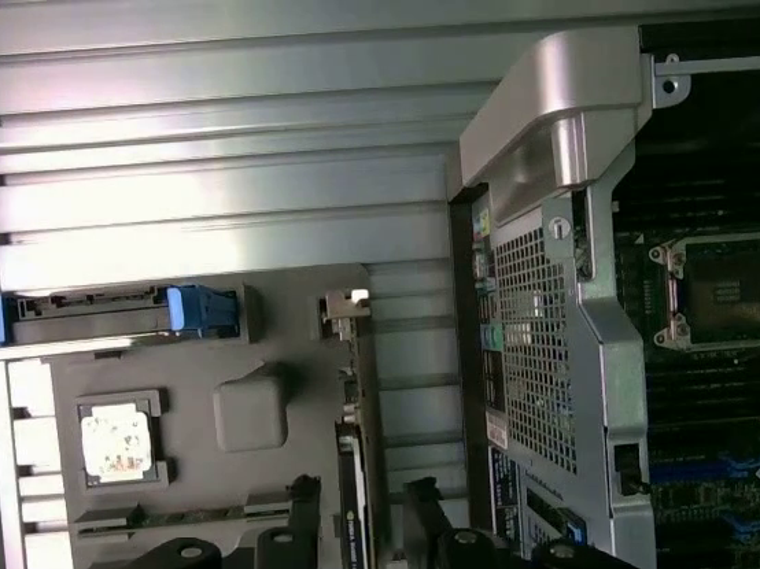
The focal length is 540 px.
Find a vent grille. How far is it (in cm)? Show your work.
Location: (531, 280)
Opposite edges: (528, 234), (543, 457)
Size in the image = √((543 - 528)² + (457 - 234)²) = 224 px
Real size ≈ 11.1 cm
Distance = focal length · real size / size in the image = 540 · 11.1 / 224 = 26.8 cm
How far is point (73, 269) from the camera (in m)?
0.37
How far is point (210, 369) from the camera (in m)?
0.37
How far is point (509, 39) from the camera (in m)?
0.37
